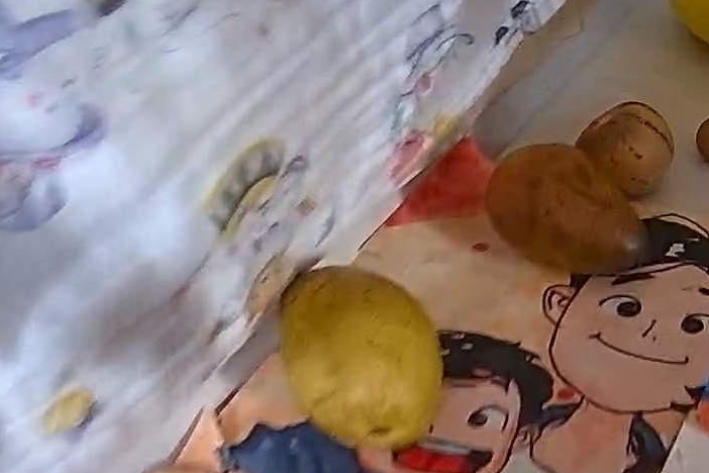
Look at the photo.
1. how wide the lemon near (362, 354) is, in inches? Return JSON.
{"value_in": 2.1}
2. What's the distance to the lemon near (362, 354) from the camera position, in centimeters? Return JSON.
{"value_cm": 23.5}
